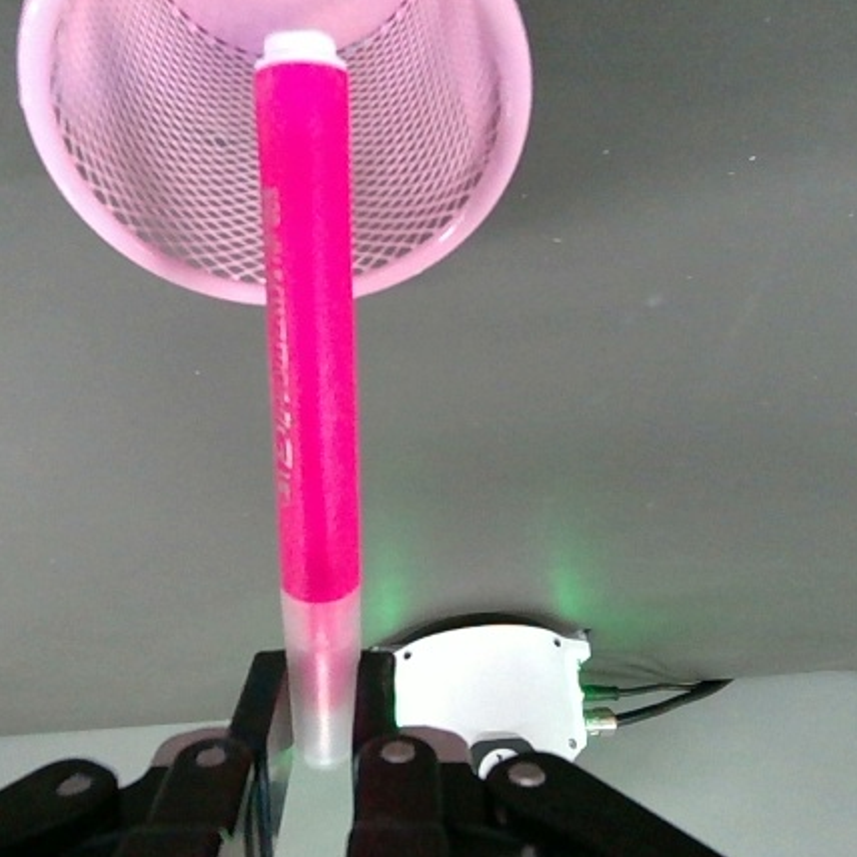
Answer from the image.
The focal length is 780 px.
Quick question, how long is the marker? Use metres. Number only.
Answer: 0.130
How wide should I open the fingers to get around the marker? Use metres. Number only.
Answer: 0.014
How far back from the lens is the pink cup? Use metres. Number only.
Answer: 0.160
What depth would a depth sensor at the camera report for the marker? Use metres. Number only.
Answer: 0.124
